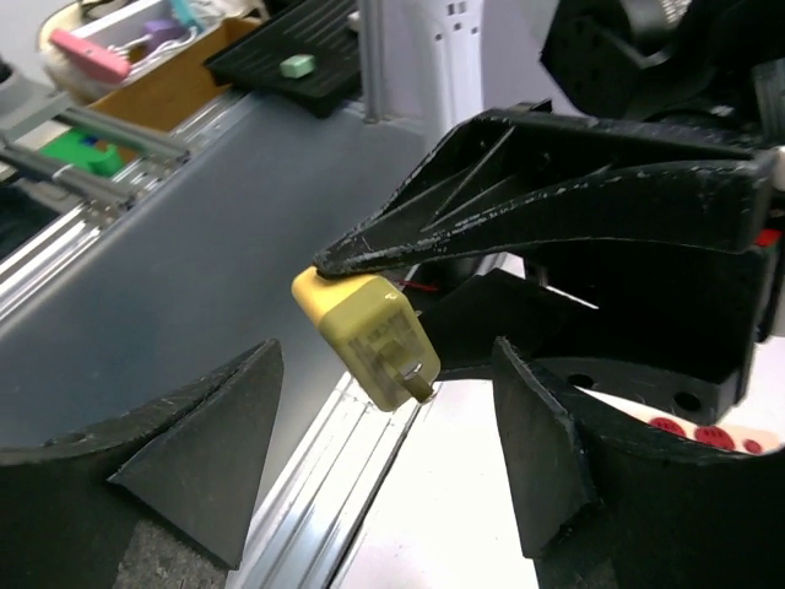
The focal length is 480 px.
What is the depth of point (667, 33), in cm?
20.2
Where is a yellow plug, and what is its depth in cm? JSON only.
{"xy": [361, 313], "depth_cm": 14.1}
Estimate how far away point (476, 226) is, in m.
0.141
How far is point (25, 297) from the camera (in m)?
0.610
